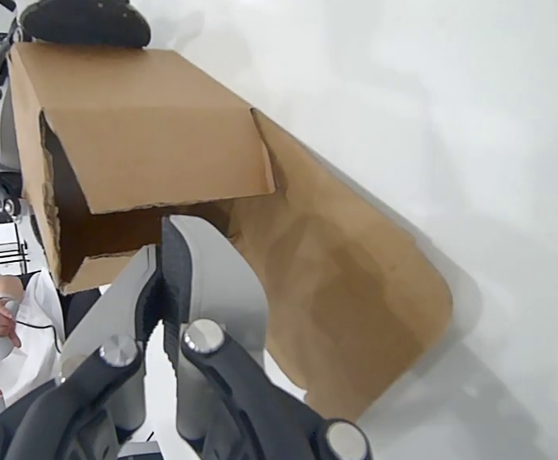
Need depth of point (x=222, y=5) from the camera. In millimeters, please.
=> 151 millimeters
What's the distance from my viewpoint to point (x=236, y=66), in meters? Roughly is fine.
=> 0.15 meters
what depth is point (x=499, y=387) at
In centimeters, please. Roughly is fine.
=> 9 centimeters
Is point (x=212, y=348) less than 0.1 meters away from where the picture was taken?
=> yes
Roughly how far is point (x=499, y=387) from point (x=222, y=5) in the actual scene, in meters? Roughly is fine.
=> 0.16 meters
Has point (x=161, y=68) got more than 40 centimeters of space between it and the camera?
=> no
